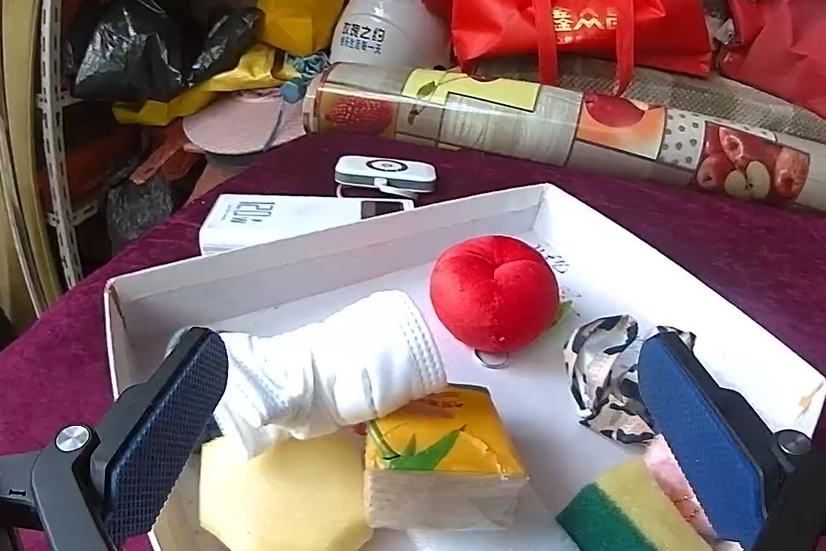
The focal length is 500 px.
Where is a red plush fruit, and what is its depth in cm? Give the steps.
Location: (492, 291)
Edges: (436, 314), (555, 274)
Size in the image = √((555 - 436)² + (314 - 274)²) = 126 px
Actual size ≈ 6.4 cm
Distance = focal length · actual size / size in the image = 500 · 6.4 / 126 = 25.4 cm
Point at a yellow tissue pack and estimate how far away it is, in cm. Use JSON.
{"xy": [438, 459], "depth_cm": 14.2}
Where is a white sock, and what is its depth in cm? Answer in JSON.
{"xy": [349, 366], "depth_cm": 15.9}
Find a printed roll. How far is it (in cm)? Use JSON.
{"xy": [599, 133], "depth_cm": 55.3}
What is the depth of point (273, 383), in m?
0.150
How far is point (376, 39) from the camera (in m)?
0.764
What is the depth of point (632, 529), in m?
0.131
